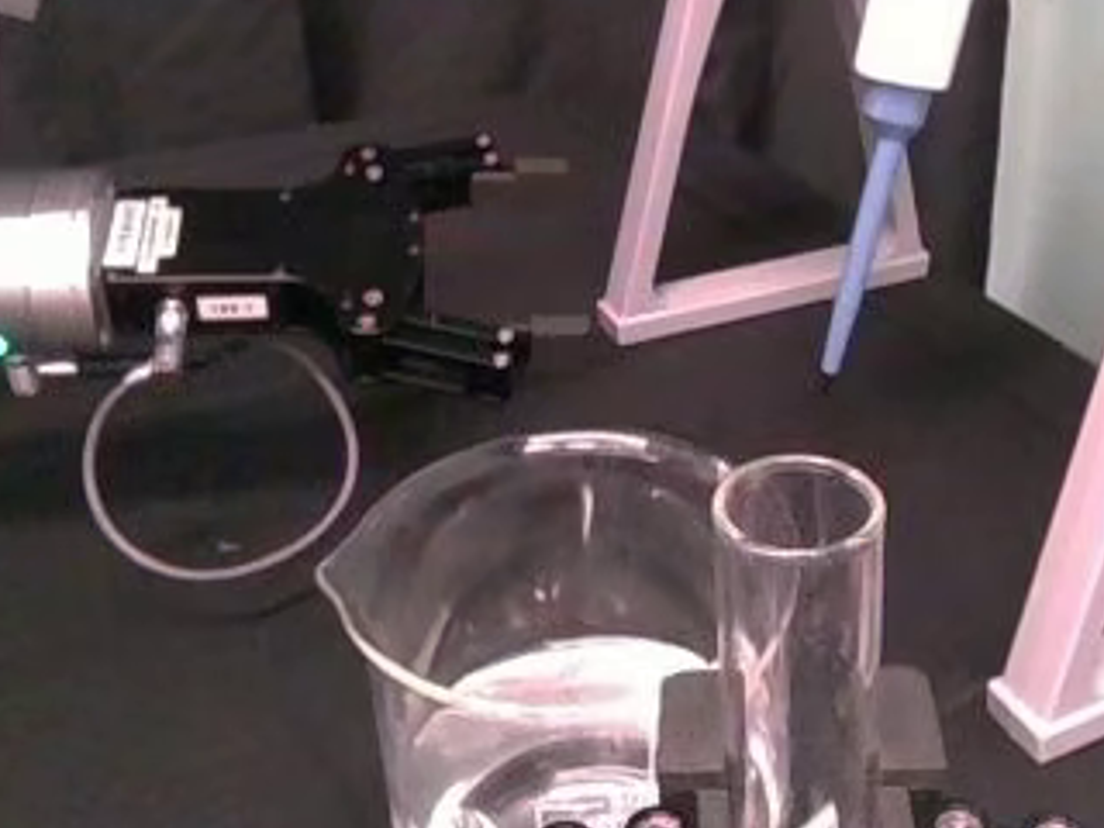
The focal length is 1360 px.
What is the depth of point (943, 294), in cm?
65.6
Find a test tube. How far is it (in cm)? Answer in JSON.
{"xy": [798, 515], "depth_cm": 14.0}
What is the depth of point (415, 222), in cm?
44.7
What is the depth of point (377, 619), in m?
0.279
